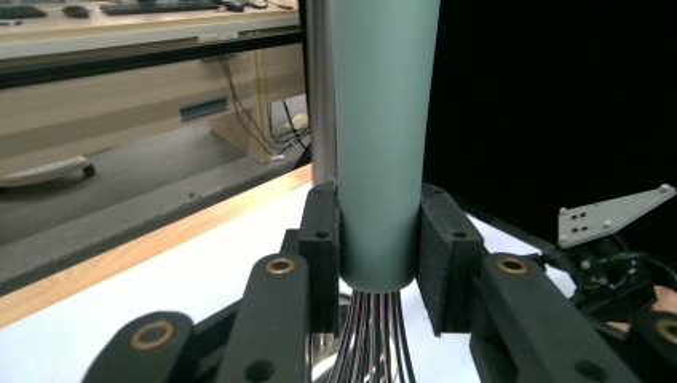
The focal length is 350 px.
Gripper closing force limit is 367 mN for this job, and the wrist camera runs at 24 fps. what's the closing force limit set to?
The closing force limit is 367 mN.

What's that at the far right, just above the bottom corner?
It's a light grey metal plate attached to a black mechanism, with part of a hand next to it.

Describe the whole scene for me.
Two black jaws grip an upright greenish cylinder over a white table with a light wood edge. Behind it on the left is a desk with computer gear on top and cables hanging near the floor, while the right background is mostly black. Part of a hand and a black mechanism with a metal plate show at the right edge.

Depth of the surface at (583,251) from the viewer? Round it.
about 12 inches

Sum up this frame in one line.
A black gripper is holding a pale teal cylinder with thin wires sticking out of its lower end, above a white tabletop with a wooden edge.

